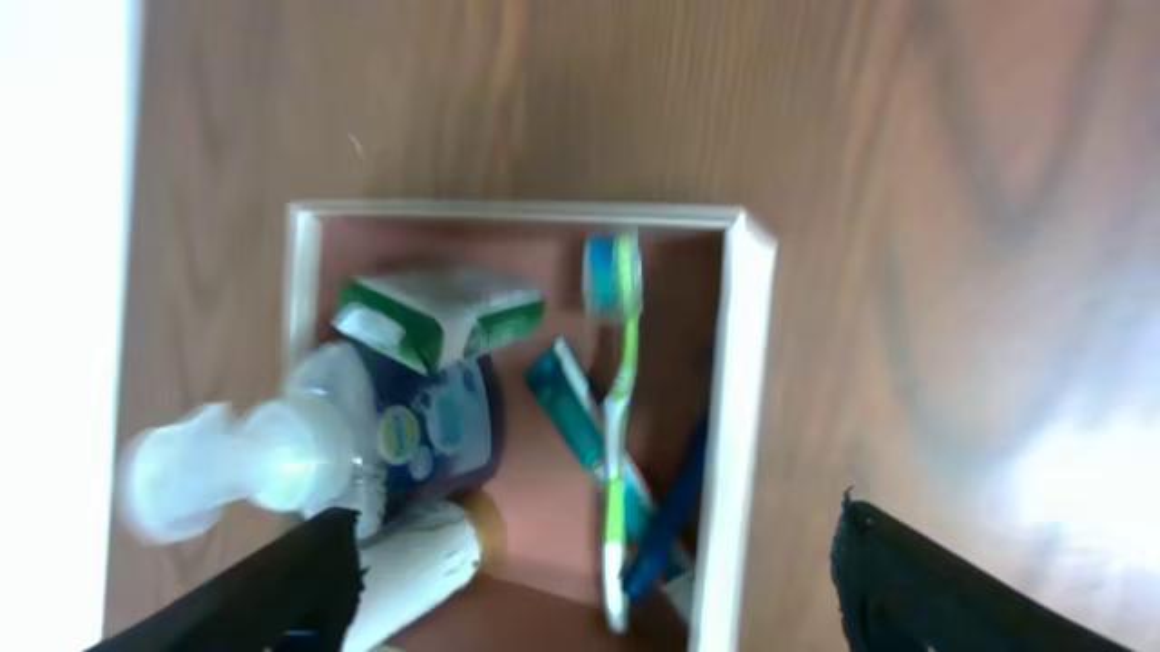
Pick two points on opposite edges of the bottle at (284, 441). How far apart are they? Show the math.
Real size ≈ 16.0 cm
Endpoints: (130, 444), (502, 438)
Size in the image = sqrt((502 - 130)^2 + (444 - 438)^2) = 372 px
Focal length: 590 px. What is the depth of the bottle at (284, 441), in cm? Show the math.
Distance = focal length * real size / size in the image = 590 * 16.0 / 372 = 25.4 cm
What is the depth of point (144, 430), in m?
0.454
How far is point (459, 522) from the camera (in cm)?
28.9
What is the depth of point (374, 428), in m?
0.231
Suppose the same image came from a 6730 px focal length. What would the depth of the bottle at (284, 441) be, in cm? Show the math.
Distance = focal length * real size / size in the image = 6730 * 16.0 / 372 = 289.5 cm
